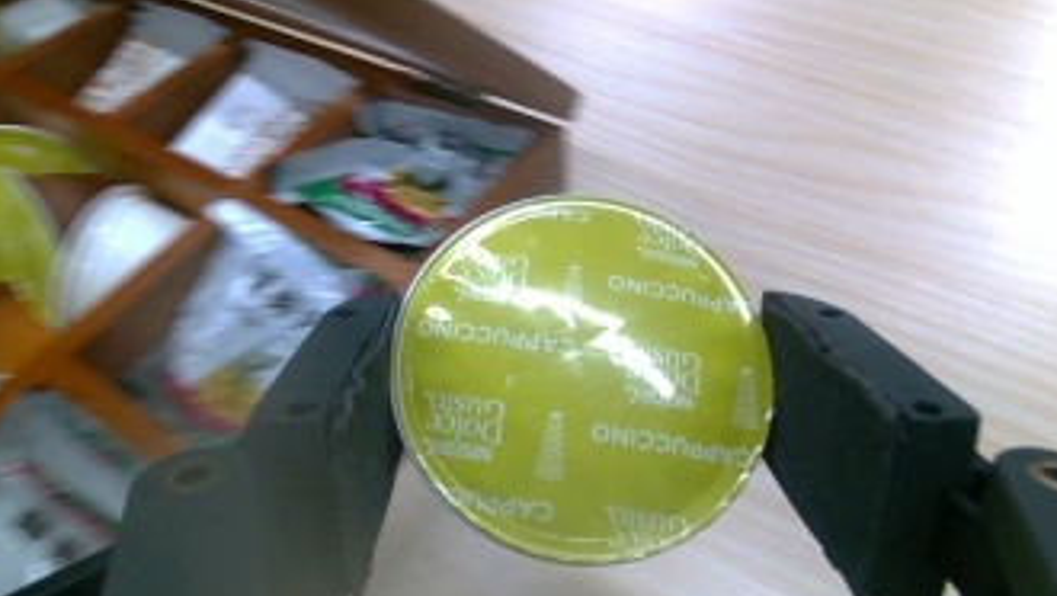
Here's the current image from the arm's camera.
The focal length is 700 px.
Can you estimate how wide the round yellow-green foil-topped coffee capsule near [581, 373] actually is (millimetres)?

48 millimetres.

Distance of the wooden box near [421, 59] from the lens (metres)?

0.193 metres.

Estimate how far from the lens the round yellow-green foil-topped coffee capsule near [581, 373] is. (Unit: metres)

0.087 metres.

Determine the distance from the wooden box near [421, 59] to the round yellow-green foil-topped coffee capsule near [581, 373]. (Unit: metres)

0.135 metres.

